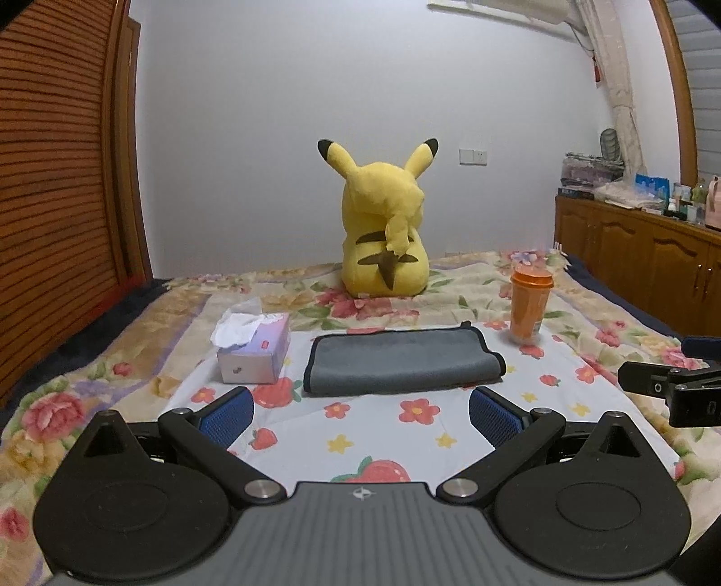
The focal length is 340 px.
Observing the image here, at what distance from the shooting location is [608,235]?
1410 mm

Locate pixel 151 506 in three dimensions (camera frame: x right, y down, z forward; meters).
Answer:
(-0.040, 0.037, 0.046)

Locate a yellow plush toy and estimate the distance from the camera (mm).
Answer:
(383, 234), 858 mm

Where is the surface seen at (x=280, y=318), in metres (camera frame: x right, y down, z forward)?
(-0.155, 0.012, 0.599)

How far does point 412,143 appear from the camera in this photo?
5.619 feet

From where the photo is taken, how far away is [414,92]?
1592mm

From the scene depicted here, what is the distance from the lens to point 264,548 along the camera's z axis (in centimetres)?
4.3

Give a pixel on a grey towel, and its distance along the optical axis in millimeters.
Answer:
(401,360), 534 millimeters

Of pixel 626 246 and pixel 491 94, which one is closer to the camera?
pixel 626 246

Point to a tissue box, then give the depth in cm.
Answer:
[254, 347], 49.6 cm

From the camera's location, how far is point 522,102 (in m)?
1.61

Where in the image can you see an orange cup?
(529, 304)

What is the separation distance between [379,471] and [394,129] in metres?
1.80

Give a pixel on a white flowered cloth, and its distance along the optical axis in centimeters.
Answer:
(383,432), 40.0 centimeters

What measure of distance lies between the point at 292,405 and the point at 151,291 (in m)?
0.72

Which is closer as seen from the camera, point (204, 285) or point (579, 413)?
point (579, 413)

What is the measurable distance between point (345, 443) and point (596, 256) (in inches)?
71.31

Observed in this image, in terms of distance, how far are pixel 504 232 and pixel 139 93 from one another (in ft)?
8.21

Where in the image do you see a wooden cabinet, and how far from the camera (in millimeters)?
(640, 252), 1183 millimeters

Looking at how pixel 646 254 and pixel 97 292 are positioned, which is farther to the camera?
pixel 646 254

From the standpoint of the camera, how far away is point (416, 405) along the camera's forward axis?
44.9 cm

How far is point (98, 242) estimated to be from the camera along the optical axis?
28.01 inches

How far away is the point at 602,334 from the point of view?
64.5cm
